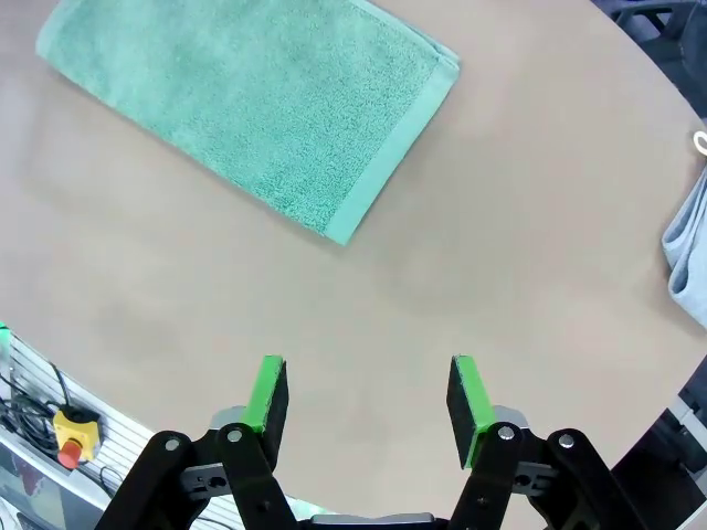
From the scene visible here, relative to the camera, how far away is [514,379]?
0.362m

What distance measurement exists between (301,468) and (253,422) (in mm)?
346

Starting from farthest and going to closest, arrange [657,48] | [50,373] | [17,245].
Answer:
[50,373]
[17,245]
[657,48]

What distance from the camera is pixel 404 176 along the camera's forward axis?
303 mm

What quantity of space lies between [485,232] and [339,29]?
199 millimetres

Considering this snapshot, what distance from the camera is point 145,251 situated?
32.4cm

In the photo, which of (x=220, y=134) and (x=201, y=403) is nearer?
(x=220, y=134)

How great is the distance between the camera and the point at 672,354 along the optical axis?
1.166 ft

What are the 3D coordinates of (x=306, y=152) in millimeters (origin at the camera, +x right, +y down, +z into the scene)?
(-37, -91, 294)

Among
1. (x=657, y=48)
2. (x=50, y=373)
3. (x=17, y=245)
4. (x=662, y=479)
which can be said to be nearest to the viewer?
(x=657, y=48)

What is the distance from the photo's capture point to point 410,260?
0.324 meters

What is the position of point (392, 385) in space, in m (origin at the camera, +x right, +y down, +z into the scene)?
(0.035, 0.107, 0.364)

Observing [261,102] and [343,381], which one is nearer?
[261,102]

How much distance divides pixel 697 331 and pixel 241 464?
0.508 metres

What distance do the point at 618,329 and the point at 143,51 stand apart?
514mm

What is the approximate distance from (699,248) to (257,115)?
43.0cm

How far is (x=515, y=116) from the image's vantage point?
0.932 ft

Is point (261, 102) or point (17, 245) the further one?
point (17, 245)

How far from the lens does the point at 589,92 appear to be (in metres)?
0.274

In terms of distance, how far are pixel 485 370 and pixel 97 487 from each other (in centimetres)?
77.9

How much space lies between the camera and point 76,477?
23.40 inches

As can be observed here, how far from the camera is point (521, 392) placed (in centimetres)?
36.7

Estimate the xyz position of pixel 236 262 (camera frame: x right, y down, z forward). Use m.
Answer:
(-0.100, -0.008, 0.327)
